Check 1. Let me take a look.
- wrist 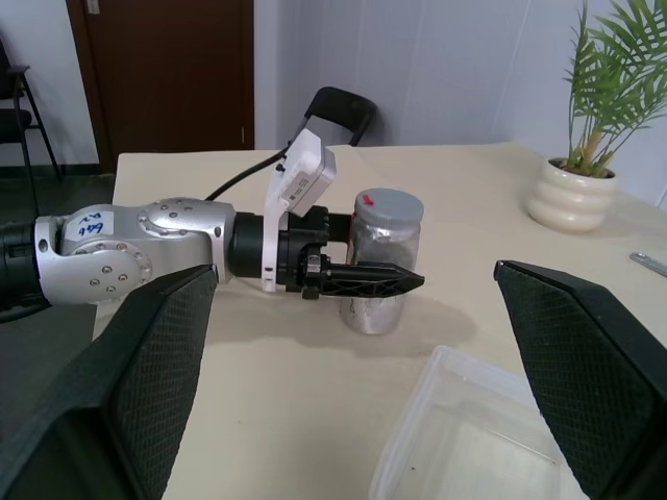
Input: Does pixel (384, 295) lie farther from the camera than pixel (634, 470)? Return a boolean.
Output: True
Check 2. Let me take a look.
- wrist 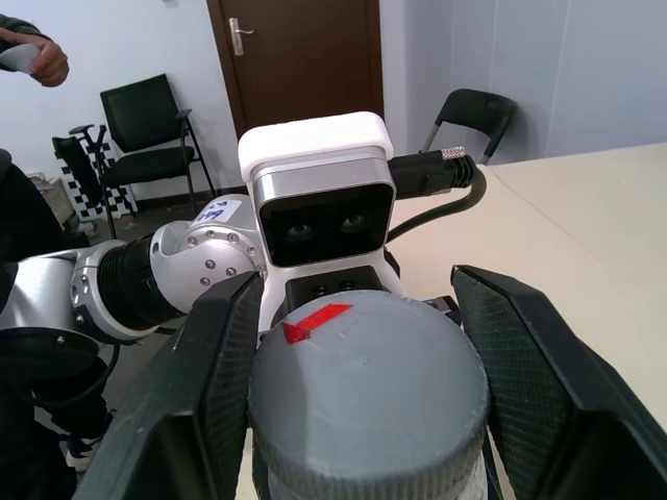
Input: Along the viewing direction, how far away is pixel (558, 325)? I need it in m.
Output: 0.068 meters
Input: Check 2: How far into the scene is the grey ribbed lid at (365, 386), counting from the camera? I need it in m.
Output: 0.073 meters
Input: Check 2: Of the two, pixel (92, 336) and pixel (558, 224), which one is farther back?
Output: Pixel (558, 224)
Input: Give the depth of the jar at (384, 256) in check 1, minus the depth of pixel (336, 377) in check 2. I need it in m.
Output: 0.226 meters
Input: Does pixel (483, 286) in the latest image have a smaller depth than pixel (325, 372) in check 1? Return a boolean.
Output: True
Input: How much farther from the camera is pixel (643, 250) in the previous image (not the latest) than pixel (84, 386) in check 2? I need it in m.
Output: 0.218 meters
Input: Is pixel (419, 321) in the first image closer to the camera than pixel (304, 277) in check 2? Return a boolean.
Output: False
